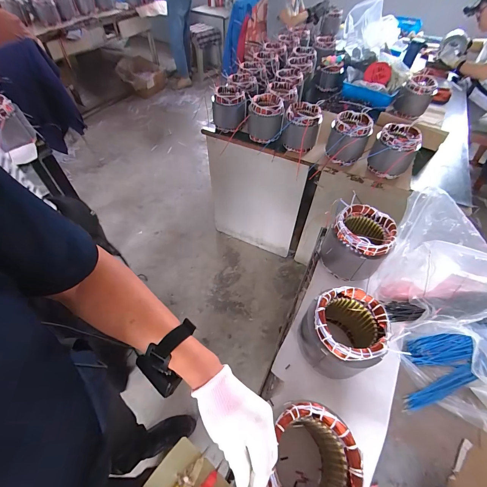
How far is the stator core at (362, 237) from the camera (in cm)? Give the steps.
Edge pixels: (377, 209), (336, 277)
Physical size ~ 20.7 cm
Size in the image = sqrt((377 - 336)**2 + (277 - 209)**2) = 79 px
Focal length ~ 260 px
Distance from the camera = focal length * physical size / size in the image = 260 * 20.7 / 79 = 68.1 cm
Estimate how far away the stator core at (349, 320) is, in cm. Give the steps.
Edge pixels: (344, 286), (344, 379)
Physical size ~ 19.1 cm
Size in the image = 379 - 286 = 93 px
Distance from the camera = focal length * physical size / size in the image = 260 * 19.1 / 93 = 53.4 cm
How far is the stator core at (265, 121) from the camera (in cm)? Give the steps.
Edge pixels: (265, 93), (265, 145)
Physical size ~ 23.7 cm
Size in the image = 145 - 93 = 52 px
Distance from the camera = focal length * physical size / size in the image = 260 * 23.7 / 52 = 118.5 cm
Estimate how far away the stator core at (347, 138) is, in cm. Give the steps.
Edge pixels: (356, 111), (342, 165)
Physical size ~ 23.1 cm
Size in the image = sqrt((356 - 342)**2 + (165 - 111)**2) = 56 px
Distance from the camera = focal length * physical size / size in the image = 260 * 23.1 / 56 = 107.2 cm
